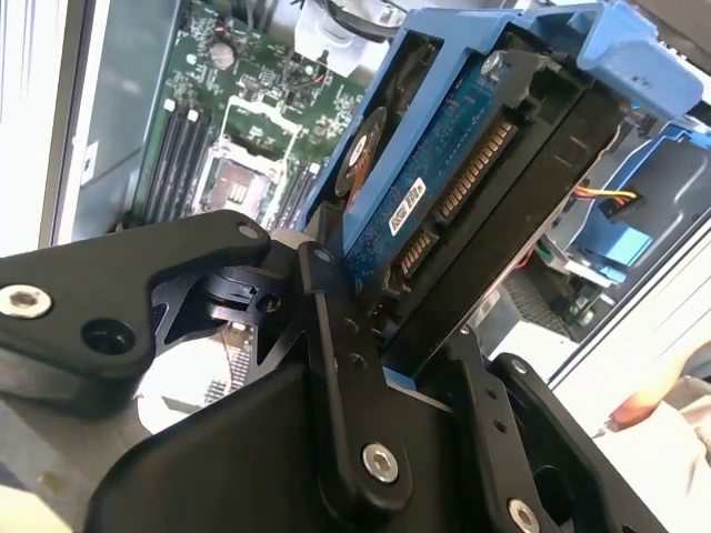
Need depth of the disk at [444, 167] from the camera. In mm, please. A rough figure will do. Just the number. 99
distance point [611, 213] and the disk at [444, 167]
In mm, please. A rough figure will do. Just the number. 228
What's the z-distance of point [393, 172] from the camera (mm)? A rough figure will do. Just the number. 118
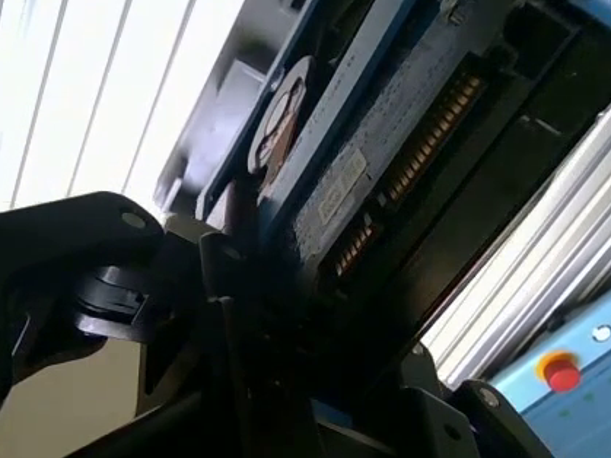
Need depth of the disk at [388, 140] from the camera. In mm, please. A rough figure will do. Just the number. 105
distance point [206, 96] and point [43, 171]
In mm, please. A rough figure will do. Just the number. 146
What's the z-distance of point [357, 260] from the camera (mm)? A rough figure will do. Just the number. 104
